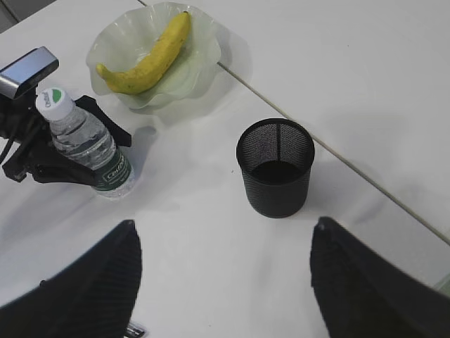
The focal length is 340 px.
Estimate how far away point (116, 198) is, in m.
0.49
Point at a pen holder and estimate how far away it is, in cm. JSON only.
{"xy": [275, 167], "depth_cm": 46.6}
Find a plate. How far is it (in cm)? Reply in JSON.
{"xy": [124, 51], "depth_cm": 60.5}
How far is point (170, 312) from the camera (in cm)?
40.1
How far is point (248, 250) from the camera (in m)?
0.42
